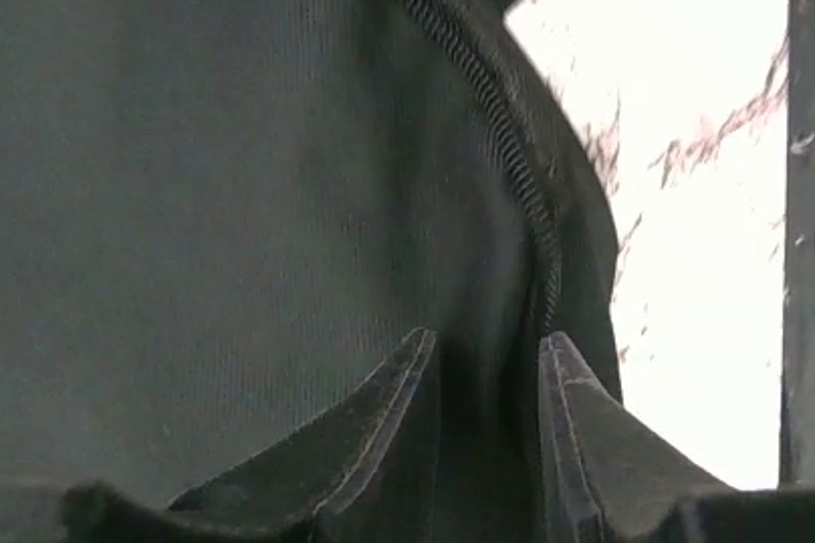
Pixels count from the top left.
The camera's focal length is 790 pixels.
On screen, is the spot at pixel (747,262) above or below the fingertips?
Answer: Above.
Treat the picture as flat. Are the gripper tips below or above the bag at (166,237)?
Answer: Below.
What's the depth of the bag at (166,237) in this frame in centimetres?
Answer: 22.1 cm.
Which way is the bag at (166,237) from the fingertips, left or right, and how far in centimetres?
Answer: Left 9.4 cm.
